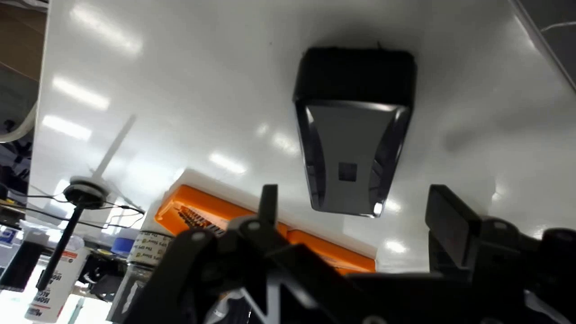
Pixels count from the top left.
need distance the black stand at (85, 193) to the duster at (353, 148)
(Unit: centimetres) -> Approximately 38.1 cm.
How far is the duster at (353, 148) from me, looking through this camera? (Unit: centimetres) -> Roughly 15.6 cm from the viewpoint.
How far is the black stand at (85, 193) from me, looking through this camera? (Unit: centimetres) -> It's 40.8 cm away.
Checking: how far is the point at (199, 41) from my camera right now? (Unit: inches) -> Maybe 6.0 in.
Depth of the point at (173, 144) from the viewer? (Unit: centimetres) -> I'd say 25.2 cm.
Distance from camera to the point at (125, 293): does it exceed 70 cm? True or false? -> True.
